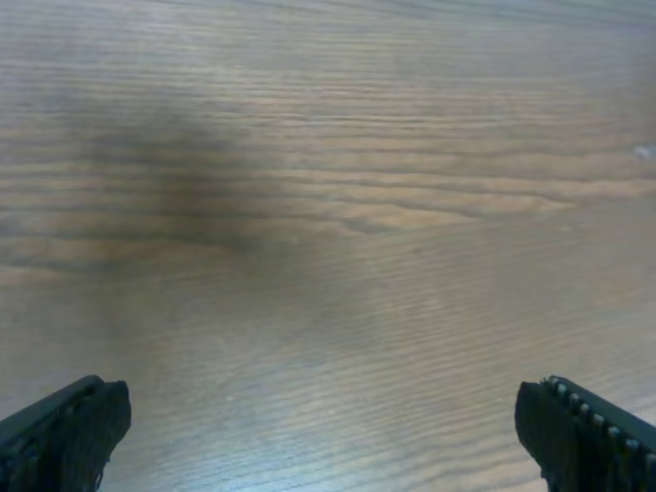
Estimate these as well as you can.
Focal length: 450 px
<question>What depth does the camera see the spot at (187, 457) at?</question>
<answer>about 228 mm</answer>
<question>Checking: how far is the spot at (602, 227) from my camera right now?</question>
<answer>about 370 mm</answer>
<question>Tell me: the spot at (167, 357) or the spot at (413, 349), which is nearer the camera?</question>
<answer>the spot at (167, 357)</answer>
